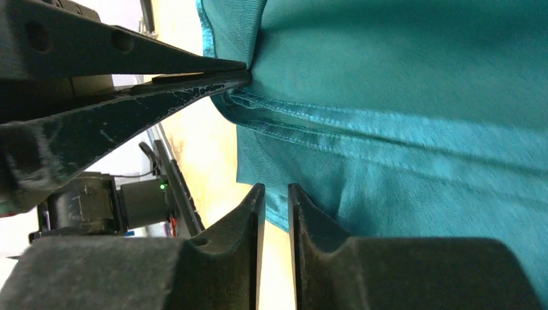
Ranking the spot at pixel (379, 143) and the spot at pixel (310, 164) by depth, the farther comes out as the spot at pixel (310, 164).
Of the spot at pixel (518, 103) and the spot at pixel (331, 42), the one farther from the camera is the spot at pixel (331, 42).
The spot at pixel (474, 213) appears at a camera distance of 8cm.
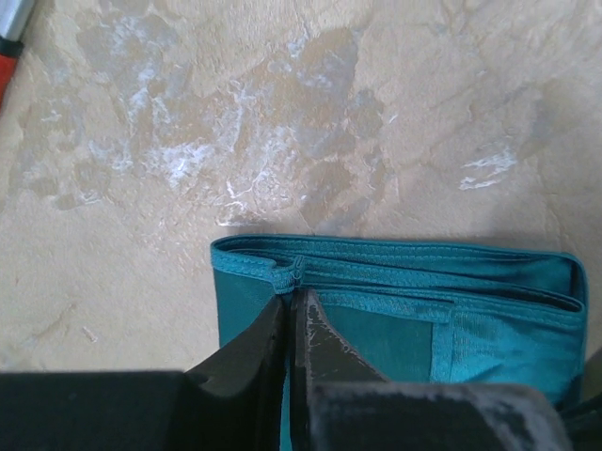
The spot at pixel (211, 279) appears at a camera distance of 19cm.
